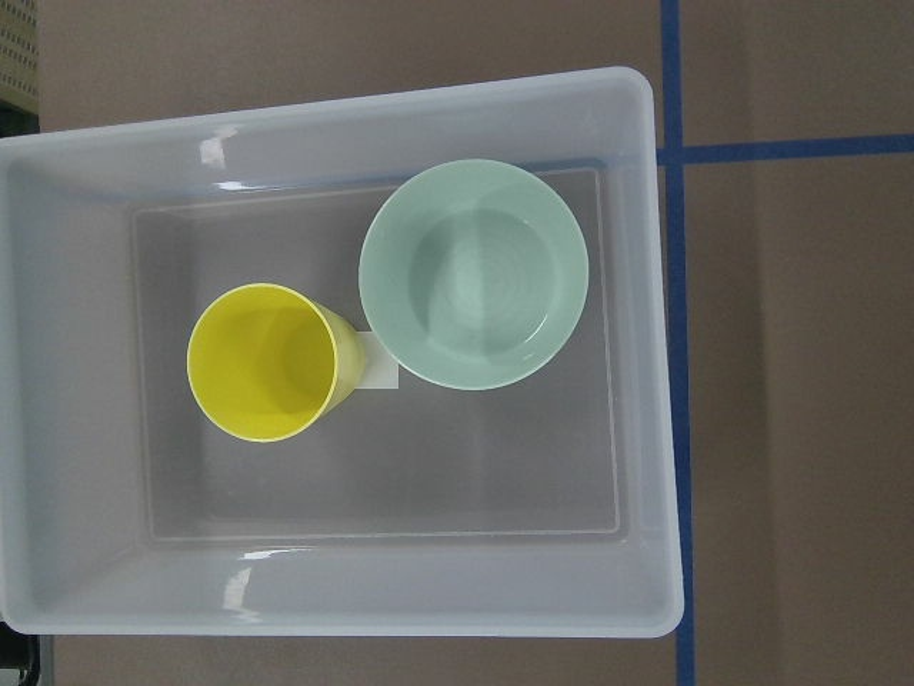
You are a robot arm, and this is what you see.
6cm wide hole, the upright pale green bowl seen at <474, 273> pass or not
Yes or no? no
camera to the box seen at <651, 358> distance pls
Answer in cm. Looks like 29.5cm.
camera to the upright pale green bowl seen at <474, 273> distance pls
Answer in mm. It's roughly 385mm from the lens.
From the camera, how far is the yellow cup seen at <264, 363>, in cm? It's 38.1cm away.
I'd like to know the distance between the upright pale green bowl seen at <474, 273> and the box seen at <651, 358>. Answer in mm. I'd say 127mm.
